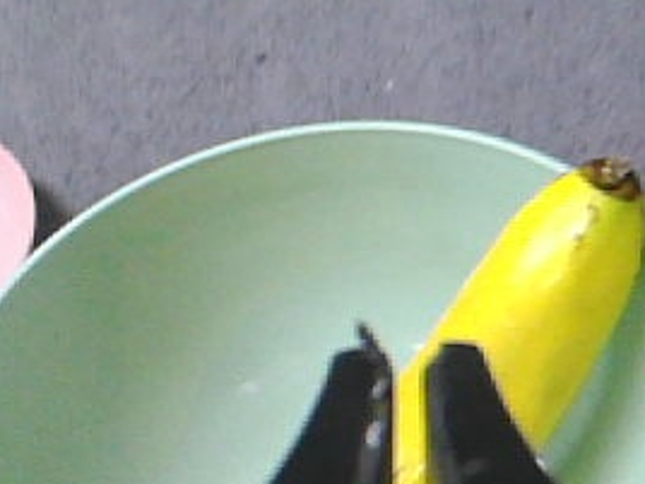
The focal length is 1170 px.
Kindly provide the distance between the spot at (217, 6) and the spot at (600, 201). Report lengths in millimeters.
370 mm.
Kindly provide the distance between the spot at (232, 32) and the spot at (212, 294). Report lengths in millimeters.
259 mm.
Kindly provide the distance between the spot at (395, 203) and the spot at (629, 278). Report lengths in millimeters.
91 mm.
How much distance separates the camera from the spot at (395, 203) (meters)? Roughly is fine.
0.38 m.
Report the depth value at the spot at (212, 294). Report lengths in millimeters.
384 mm.
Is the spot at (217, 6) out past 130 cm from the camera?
No.
